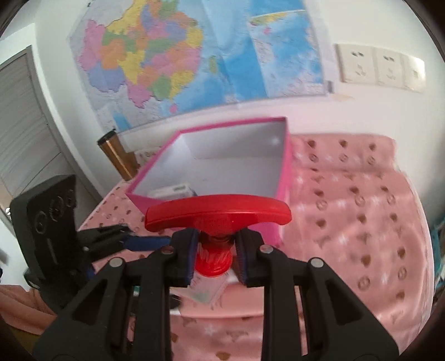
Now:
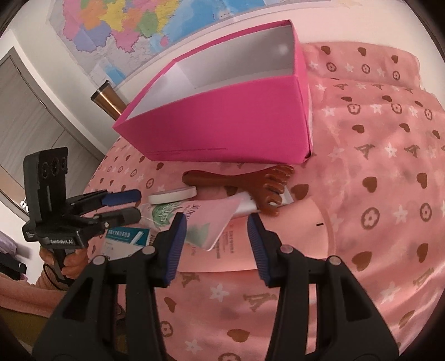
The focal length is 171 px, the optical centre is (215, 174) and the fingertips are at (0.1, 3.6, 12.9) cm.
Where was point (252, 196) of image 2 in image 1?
[235, 270]
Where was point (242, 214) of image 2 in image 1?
[228, 283]
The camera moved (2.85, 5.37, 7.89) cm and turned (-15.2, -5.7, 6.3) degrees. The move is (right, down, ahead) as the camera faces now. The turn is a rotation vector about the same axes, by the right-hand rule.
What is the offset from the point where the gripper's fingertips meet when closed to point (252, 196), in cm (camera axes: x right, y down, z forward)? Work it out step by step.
Match in image 1: (235, 270)
Lens distortion: too large to triangulate
Estimated depth ~ 15.6 cm
Right of the camera ~ 3.5 cm
Down from the camera ~ 2.1 cm
Offset = (right, down, depth) - fingertips = (3.5, 2.1, 15.6) - (0.1, 3.6, 12.9) = (3.4, -1.5, 2.7) cm
Is that point where the fingertips would close? no
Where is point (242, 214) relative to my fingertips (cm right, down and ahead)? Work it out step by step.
Match in image 1: (228, 283)
Lens distortion: too large to triangulate
Estimated depth ~ 15.6 cm
Right of the camera ~ 2.5 cm
Down from the camera ~ 3.8 cm
Offset = (right, down, depth) - fingertips = (2.5, 3.8, 15.6) - (0.1, 3.6, 12.9) = (2.4, 0.2, 2.7) cm
Is that point where the fingertips would close? no
